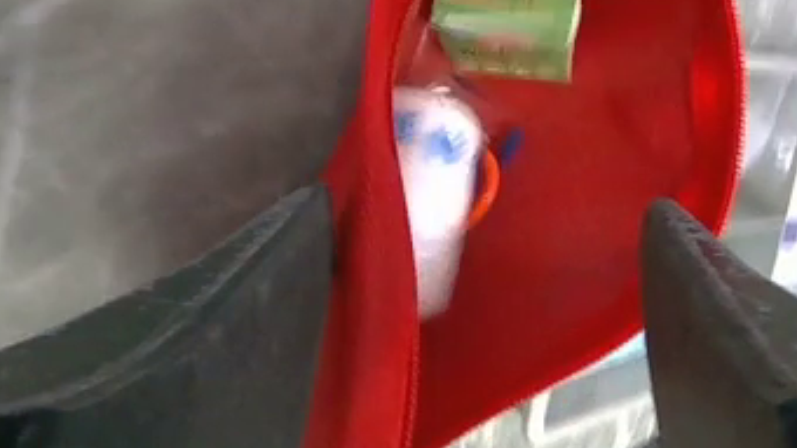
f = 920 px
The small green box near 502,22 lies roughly 3 in from the fingertips.
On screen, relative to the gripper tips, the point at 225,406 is lower.
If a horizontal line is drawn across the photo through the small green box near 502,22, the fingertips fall below it.
